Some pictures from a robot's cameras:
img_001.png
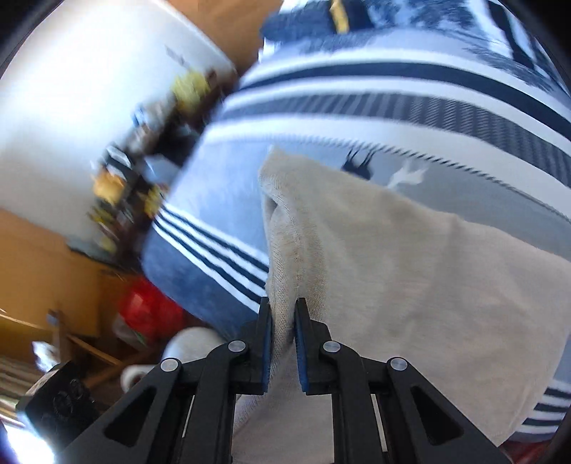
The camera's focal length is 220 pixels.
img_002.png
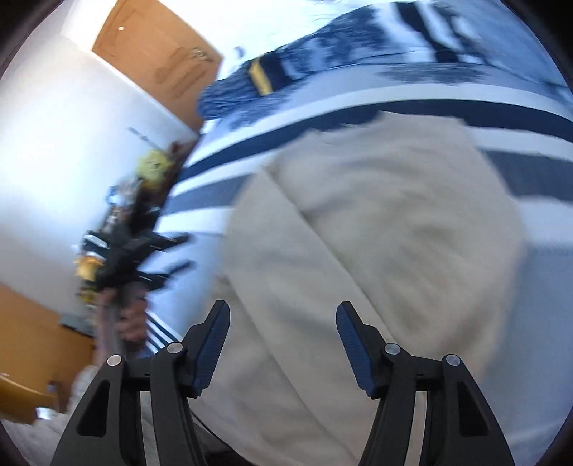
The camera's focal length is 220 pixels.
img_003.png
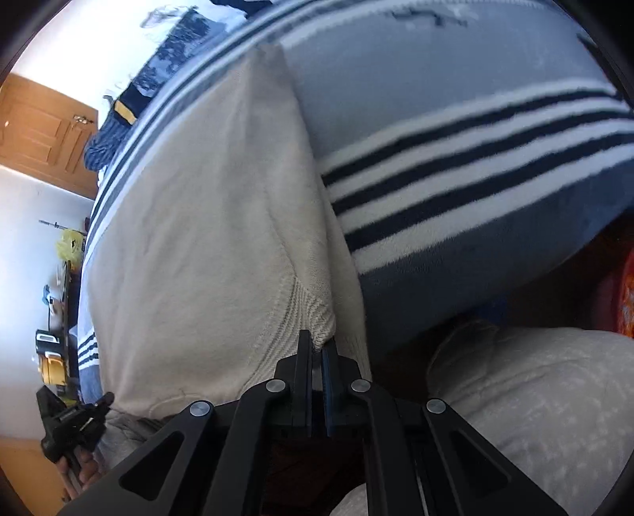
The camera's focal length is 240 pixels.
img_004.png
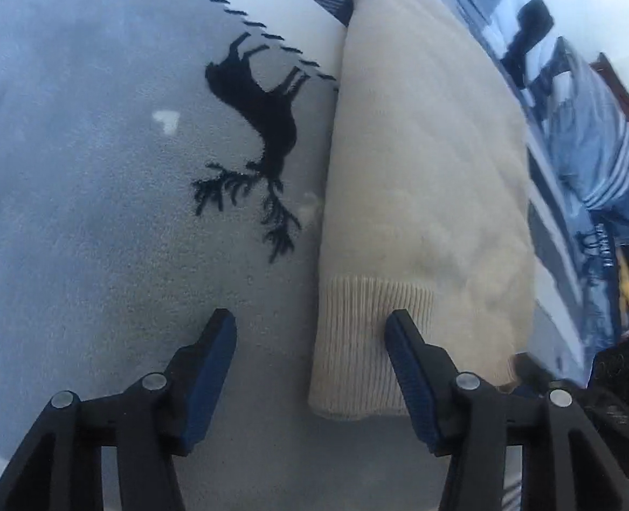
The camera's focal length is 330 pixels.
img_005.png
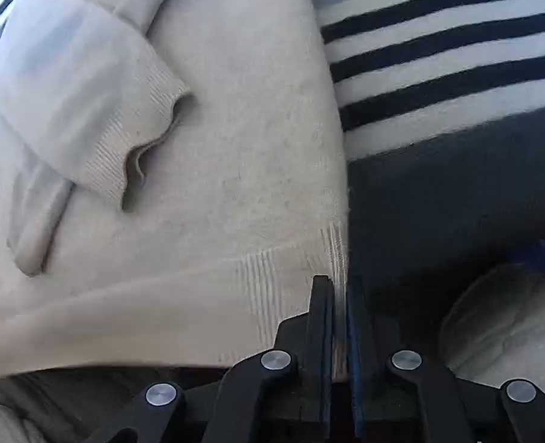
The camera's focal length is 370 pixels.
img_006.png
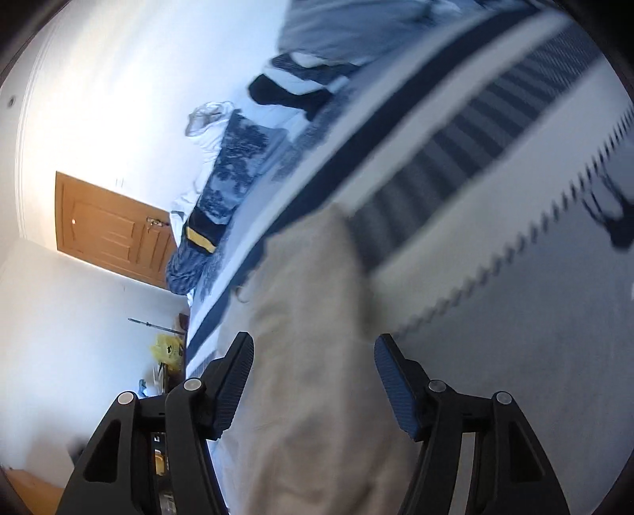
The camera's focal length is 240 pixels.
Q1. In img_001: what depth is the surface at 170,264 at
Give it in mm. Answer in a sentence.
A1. The surface at 170,264 appears at a camera distance of 498 mm.

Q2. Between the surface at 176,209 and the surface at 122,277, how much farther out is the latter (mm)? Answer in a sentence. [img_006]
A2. From the viewpoint, the surface at 122,277 is farther than the surface at 176,209 by approximately 869 mm.

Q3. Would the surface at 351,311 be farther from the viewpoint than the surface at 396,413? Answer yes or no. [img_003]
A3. Yes

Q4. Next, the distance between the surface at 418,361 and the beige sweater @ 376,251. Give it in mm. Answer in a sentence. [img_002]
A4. The straight-line distance between the surface at 418,361 and the beige sweater @ 376,251 is 202 mm.

